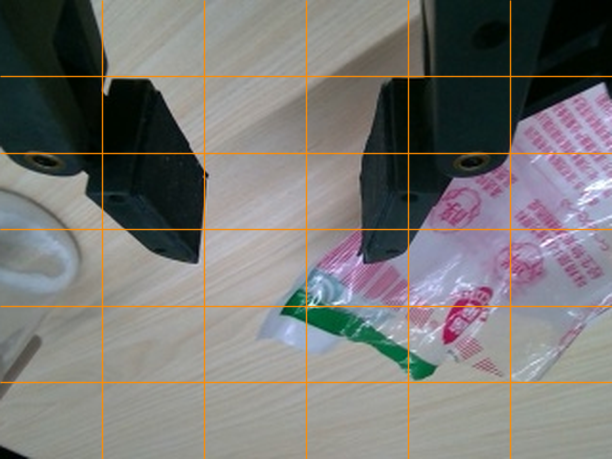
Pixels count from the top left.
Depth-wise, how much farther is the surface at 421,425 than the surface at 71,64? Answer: 27.9 centimeters
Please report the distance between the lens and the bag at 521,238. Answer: 16.2 centimeters
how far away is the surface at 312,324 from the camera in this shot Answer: 16.1 centimeters
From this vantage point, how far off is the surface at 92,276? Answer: 26.4 centimeters
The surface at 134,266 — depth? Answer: 25.6 centimeters
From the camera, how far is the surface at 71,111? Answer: 6.6 centimeters
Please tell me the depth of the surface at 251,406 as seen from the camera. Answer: 35.3 centimeters
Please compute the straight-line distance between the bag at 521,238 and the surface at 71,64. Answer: 15.8 centimeters
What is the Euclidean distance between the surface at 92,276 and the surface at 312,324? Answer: 17.3 centimeters
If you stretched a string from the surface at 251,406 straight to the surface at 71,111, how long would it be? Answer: 33.3 centimeters
